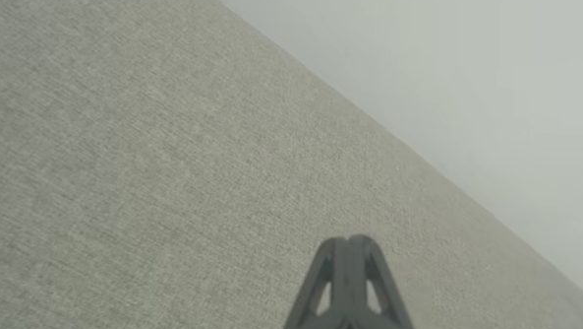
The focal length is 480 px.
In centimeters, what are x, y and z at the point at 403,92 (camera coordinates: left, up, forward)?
(-14.6, 9.5, 62.6)

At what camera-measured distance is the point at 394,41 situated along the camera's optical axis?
59.3cm

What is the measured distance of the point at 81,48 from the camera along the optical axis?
273 millimetres

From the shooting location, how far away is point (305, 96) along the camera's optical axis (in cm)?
38.7

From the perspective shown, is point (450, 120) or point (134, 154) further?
point (450, 120)

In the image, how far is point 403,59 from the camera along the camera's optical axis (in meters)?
0.603

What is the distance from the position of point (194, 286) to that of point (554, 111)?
1.836 feet

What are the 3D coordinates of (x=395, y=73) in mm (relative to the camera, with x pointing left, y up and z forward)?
(-133, 117, 615)

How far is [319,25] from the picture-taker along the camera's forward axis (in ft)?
1.978

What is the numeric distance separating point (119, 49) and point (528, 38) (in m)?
0.471

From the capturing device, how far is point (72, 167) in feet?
0.711

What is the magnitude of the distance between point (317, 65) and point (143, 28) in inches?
13.20

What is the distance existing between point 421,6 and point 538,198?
1.093ft

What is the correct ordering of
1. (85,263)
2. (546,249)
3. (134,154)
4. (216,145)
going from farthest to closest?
(546,249)
(216,145)
(134,154)
(85,263)

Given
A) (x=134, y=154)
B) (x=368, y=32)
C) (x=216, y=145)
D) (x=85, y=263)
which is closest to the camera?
(x=85, y=263)

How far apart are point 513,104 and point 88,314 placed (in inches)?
22.57

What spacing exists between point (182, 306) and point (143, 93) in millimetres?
126

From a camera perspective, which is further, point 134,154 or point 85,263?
point 134,154

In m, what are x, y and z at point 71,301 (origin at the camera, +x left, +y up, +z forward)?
(0.077, -0.049, 0.178)

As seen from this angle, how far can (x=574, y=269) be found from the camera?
728mm

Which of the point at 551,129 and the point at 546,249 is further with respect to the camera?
the point at 546,249

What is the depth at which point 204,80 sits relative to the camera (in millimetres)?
321

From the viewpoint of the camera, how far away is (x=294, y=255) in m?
0.255
